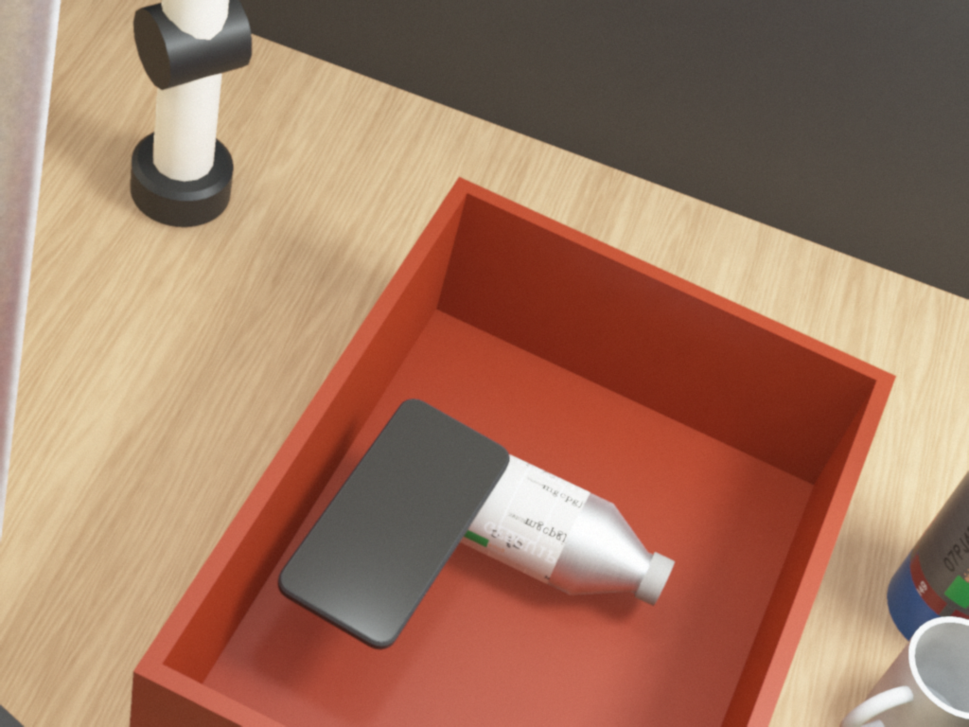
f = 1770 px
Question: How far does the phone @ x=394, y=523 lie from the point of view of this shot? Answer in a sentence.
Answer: From the lens, the phone @ x=394, y=523 is about 102 cm away.

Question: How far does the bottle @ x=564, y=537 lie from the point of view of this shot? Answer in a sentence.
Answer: From the lens, the bottle @ x=564, y=537 is about 105 cm away.

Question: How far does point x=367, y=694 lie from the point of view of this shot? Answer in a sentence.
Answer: From the lens, point x=367, y=694 is about 102 cm away.

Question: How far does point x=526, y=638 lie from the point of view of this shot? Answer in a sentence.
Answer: From the lens, point x=526, y=638 is about 106 cm away.

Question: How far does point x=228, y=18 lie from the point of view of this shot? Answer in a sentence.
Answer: From the lens, point x=228, y=18 is about 110 cm away.

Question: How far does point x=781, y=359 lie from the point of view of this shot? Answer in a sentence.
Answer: From the lens, point x=781, y=359 is about 111 cm away.

